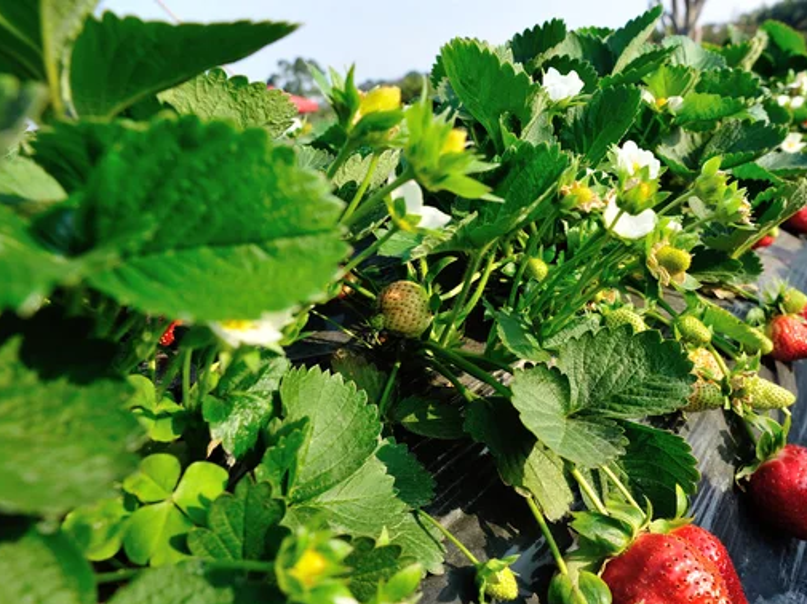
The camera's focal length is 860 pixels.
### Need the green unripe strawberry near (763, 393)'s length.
approx. 27 mm

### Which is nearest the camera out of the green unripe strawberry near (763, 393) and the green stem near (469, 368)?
the green stem

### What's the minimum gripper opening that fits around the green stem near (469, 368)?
approx. 3 mm

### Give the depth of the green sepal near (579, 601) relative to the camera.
approx. 238 mm

